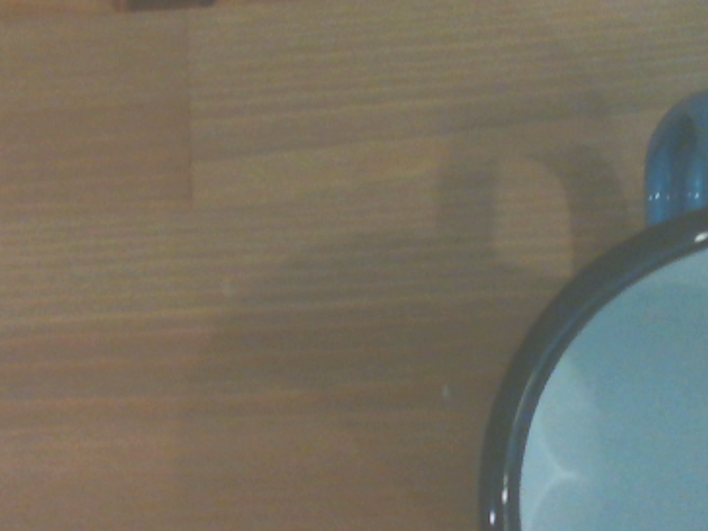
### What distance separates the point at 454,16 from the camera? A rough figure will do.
11 inches.

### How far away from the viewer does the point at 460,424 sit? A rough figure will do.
10 inches.

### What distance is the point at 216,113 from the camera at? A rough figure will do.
10 inches.

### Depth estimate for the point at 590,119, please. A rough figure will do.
10 inches.

